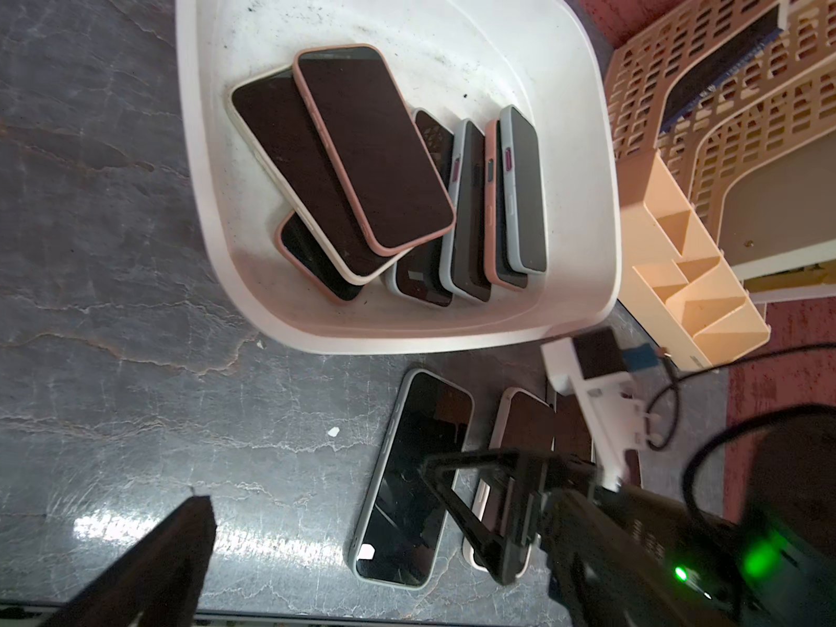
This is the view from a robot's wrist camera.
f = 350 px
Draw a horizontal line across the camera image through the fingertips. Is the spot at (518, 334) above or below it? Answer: above
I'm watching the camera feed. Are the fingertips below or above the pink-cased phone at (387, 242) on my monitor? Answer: below
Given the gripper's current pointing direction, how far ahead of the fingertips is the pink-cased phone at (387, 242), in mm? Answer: 174
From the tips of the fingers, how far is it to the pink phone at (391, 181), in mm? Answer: 212
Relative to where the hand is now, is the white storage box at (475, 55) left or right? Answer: right
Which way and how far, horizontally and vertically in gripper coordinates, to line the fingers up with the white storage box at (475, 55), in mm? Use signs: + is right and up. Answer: (94, 144)
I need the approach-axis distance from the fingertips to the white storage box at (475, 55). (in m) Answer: 0.365
